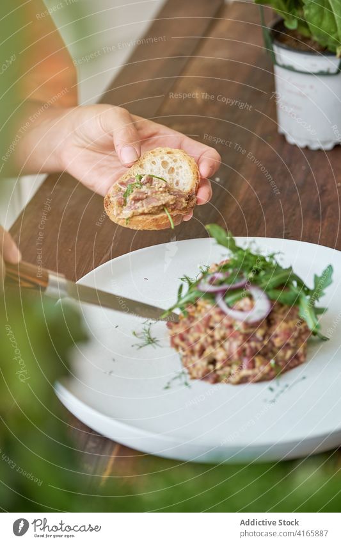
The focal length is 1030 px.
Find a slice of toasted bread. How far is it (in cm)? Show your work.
Pixel: (167, 170)
Edge pixels: (122, 225), (186, 154)
Size in pixels = √((186 − 122)² + (225 − 154)²) = 96 px
Actual size ≈ 9.5 cm
Depth = focal length × actual size ÷ size in pixels = 1030 × 9.5 ÷ 96 = 101.9 cm
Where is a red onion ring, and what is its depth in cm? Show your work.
Pixel: (251, 313)
Edge pixels: (219, 307), (271, 306)
Size in pixels = √((271 − 219)² + (307 − 306)²) = 52 px
Actual size ≈ 4.3 cm
Depth = focal length × actual size ÷ size in pixels = 1030 × 4.3 ÷ 52 = 85.2 cm
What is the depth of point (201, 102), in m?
1.29
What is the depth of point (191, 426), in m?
0.83
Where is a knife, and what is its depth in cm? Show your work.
Pixel: (79, 291)
Edge pixels: (6, 270), (178, 320)
Size in pixels = √((178 − 6)² + (320 − 270)²) = 179 px
Actual size ≈ 16.4 cm
Depth = focal length × actual size ÷ size in pixels = 1030 × 16.4 ÷ 179 = 94.4 cm
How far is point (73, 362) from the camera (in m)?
0.88
